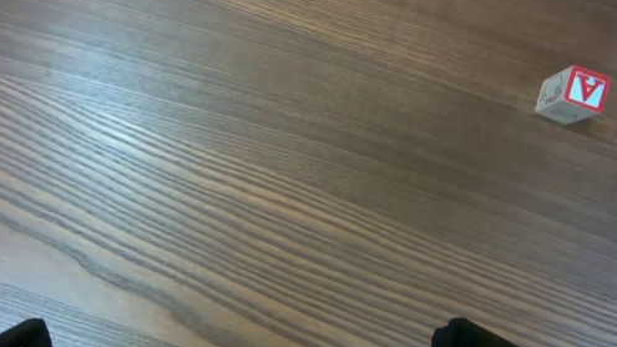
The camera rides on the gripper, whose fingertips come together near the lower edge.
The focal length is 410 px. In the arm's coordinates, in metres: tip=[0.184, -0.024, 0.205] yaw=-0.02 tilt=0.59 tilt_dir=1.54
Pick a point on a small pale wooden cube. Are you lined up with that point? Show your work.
Small pale wooden cube: at (573, 92)
Spot straight below the gripper: (245, 279)
Offset right in the picture ≈ 0.244 m
Offset up in the picture ≈ 0.141 m
Picture right, in the arm's axes = (cos(yaw), sin(yaw)) = (cos(-0.02), sin(-0.02)) = (1.000, -0.020)
Picture up, in the arm's axes = (-sin(yaw), cos(yaw)) = (0.020, 1.000)
Move = offset right × picture right + offset up × picture up = 0.244 × (1.000, -0.020) + 0.141 × (0.020, 1.000) = (0.247, 0.136) m
New position = tip + move = (0.184, -0.024) + (0.247, 0.136) = (0.431, 0.112) m
Distance to move = √(0.247² + 0.136²) = 0.282 m
Lined up (within 0.02 m)? 0.282 ≥ 0.02, so no
